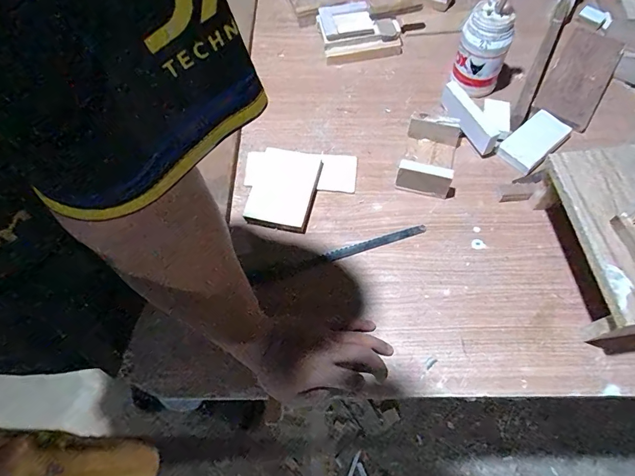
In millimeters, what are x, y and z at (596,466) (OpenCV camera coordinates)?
(746, 610, 987)

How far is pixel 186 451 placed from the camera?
3.725ft

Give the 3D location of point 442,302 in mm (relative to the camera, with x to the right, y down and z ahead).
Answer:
(167, 86, 513)

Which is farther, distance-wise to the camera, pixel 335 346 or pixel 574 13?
pixel 574 13

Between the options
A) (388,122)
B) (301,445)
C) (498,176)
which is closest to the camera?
(498,176)

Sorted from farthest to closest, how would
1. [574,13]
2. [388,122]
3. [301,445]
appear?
[301,445] > [574,13] > [388,122]

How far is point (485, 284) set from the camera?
20.38 inches

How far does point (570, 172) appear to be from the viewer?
0.467 m

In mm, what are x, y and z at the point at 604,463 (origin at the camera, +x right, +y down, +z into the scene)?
(769, 604, 989)

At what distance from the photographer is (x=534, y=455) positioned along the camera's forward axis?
101.8cm

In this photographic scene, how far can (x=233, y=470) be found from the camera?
111.3 centimetres

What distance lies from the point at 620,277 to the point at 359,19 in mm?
586

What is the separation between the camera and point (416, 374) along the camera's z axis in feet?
1.554

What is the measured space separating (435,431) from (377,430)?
0.162m

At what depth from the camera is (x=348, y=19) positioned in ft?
2.317

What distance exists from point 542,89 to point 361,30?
1.108ft

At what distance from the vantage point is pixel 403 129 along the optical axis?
64.3cm

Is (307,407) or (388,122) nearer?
(388,122)

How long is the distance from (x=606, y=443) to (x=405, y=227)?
3.195ft

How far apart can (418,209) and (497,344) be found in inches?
8.57

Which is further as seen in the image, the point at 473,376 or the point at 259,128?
the point at 259,128

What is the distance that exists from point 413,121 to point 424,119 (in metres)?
0.020

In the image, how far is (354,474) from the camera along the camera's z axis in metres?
1.060
